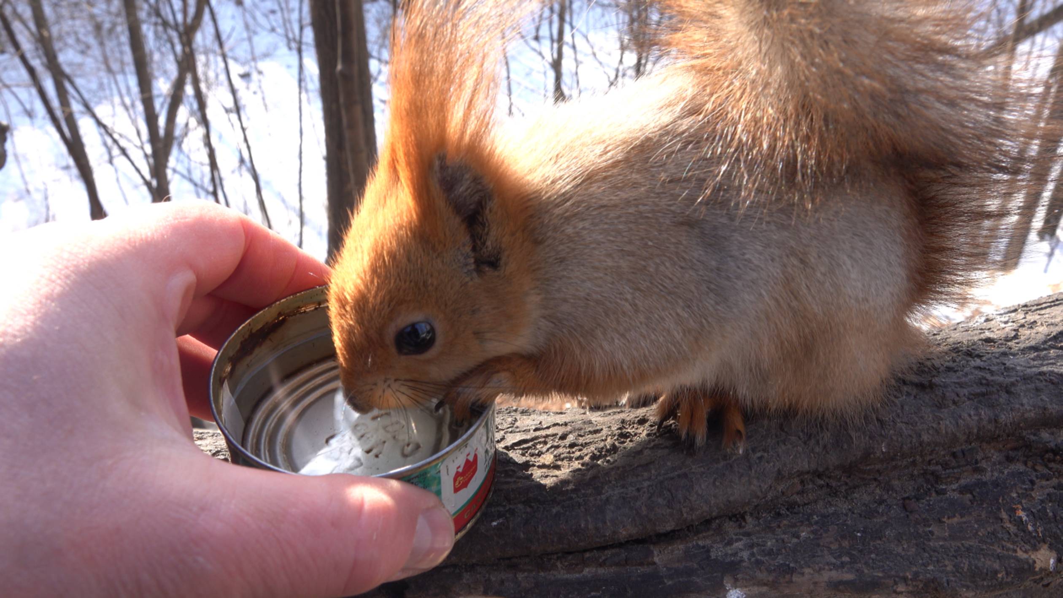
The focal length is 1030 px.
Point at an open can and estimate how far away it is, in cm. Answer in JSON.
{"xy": [319, 420], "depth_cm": 28.0}
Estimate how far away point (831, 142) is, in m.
0.241
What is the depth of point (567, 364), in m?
0.256
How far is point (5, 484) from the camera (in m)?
0.180
